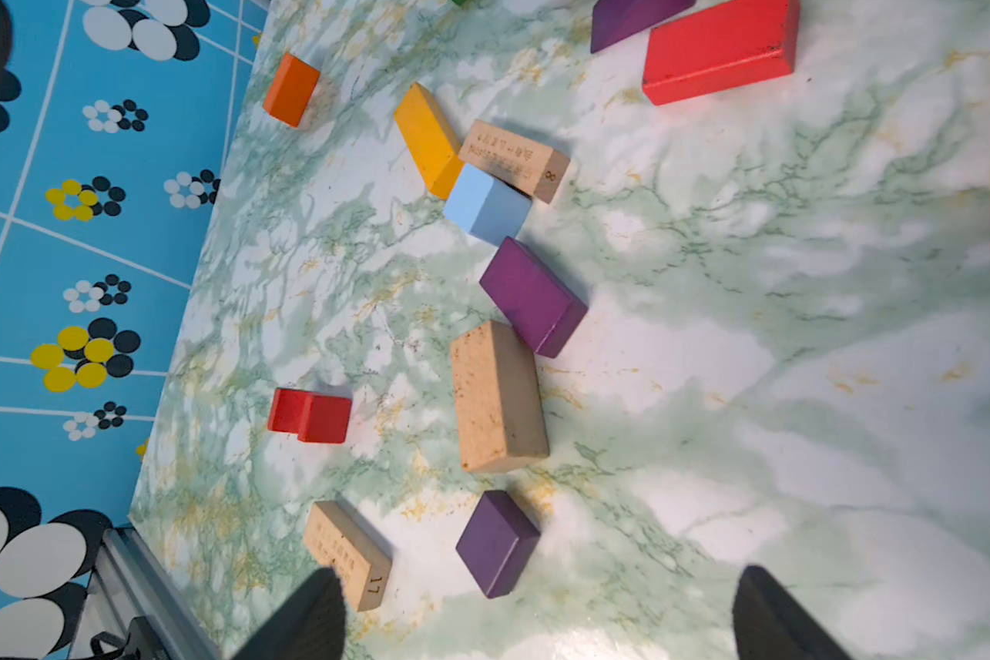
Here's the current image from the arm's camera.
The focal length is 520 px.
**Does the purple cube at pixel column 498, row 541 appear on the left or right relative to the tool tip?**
left

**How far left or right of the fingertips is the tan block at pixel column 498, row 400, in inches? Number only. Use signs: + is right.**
-0.5

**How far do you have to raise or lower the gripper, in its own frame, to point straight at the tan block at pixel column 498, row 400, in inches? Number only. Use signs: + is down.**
1.8

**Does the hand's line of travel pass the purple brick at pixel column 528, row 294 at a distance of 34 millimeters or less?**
Yes.

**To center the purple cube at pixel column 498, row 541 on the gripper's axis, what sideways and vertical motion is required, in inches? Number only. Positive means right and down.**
[-0.5, 3.8]

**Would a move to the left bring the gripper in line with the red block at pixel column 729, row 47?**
No.

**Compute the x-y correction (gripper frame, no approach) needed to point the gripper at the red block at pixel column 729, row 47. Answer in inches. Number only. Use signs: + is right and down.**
[3.1, -3.2]

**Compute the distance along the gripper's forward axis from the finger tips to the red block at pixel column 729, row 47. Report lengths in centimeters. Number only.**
16.4

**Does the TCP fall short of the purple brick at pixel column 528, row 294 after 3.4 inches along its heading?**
Yes.

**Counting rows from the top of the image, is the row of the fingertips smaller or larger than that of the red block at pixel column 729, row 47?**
Larger.

